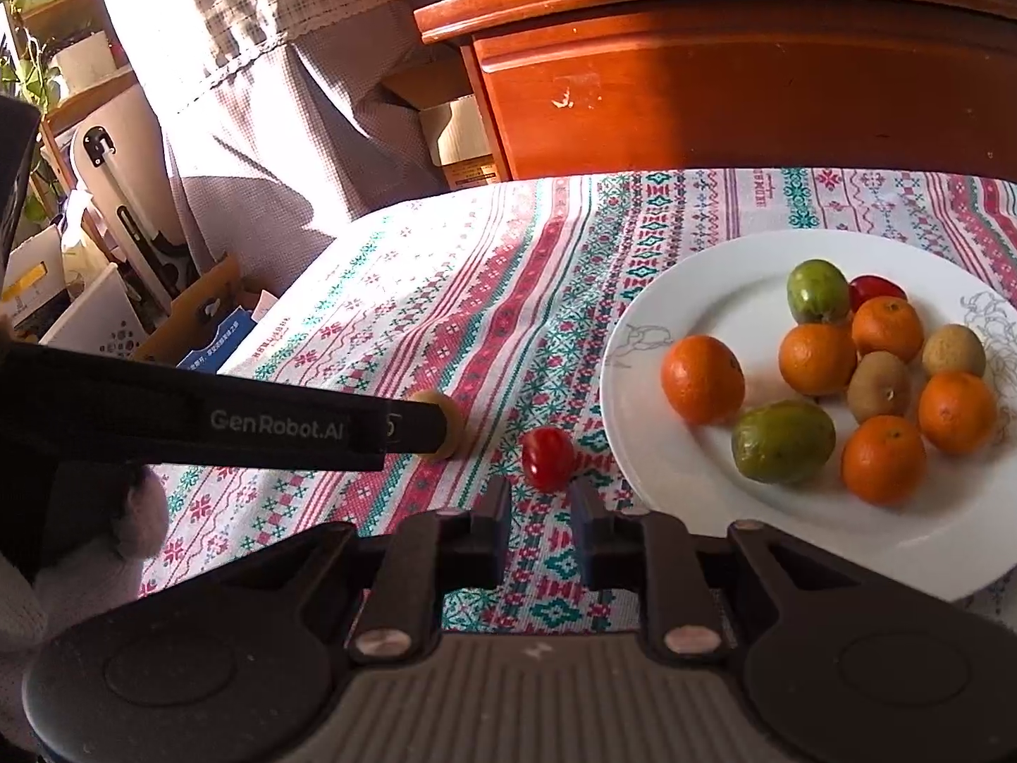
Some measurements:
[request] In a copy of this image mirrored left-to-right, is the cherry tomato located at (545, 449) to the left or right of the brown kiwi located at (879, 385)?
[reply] right
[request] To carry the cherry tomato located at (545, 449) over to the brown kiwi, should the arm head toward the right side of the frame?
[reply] yes
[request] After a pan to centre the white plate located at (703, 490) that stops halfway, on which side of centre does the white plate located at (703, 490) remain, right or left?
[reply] right
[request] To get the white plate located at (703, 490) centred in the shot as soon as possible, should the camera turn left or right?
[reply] right
